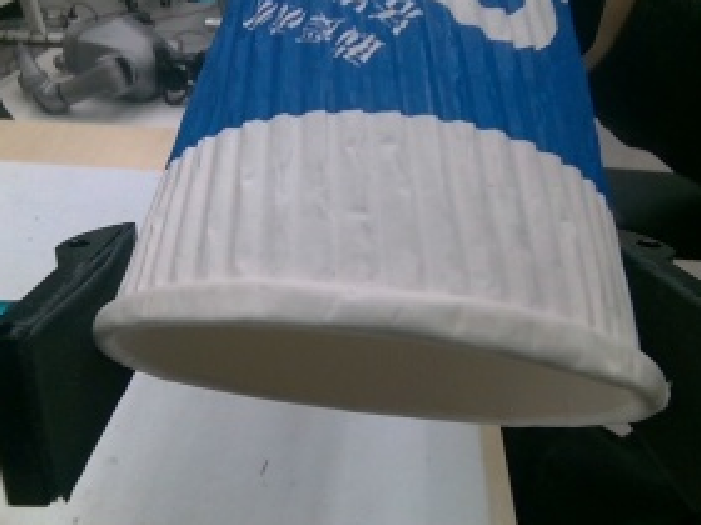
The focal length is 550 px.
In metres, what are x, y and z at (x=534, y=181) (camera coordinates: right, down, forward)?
(0.021, -0.010, 0.065)

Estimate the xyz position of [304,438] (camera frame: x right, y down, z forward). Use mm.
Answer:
(-26, 96, 297)

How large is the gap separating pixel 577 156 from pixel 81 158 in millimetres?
529

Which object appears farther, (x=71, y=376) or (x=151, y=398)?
(x=151, y=398)

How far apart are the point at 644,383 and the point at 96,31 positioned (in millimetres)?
2147

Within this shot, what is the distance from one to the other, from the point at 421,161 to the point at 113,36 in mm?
2069

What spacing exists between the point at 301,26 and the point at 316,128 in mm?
17

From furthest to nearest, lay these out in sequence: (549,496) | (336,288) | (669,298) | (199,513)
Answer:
(549,496) > (199,513) > (669,298) > (336,288)

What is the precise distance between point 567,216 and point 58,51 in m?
2.493

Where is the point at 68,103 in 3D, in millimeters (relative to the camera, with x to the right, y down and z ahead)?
(-990, -559, 1812)

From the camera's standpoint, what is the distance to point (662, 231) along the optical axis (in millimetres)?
374

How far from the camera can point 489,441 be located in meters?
0.305

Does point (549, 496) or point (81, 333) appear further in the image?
point (549, 496)

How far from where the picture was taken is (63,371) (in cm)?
7.1

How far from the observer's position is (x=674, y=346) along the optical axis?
0.082 m

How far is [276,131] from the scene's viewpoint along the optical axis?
0.065 metres

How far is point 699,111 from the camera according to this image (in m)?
0.276

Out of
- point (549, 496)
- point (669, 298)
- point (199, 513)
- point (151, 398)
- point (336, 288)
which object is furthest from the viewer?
point (549, 496)

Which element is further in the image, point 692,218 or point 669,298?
point 692,218

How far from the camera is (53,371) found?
0.069m

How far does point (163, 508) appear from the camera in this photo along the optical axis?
0.263m

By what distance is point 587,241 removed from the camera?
0.066 meters

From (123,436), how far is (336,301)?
0.281 m
